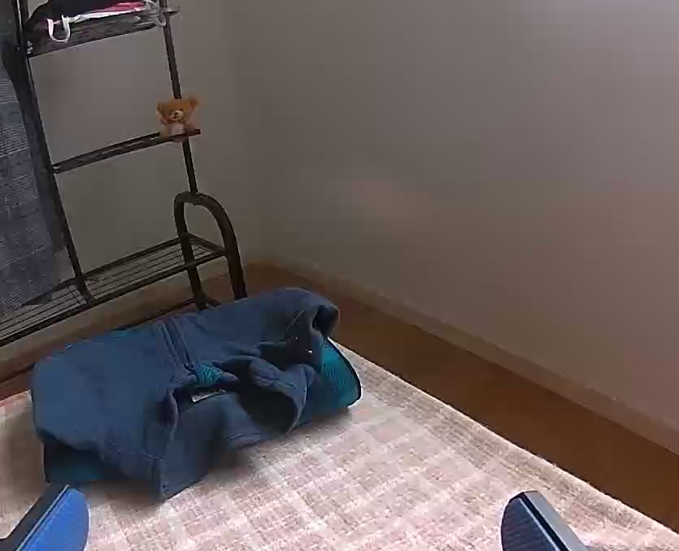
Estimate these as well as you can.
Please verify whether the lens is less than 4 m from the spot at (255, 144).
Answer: yes
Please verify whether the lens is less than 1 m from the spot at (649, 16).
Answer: yes
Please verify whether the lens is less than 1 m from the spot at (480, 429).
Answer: yes
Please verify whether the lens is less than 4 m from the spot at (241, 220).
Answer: yes
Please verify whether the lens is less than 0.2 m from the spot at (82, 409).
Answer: no
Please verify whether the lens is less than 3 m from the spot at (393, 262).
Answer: yes
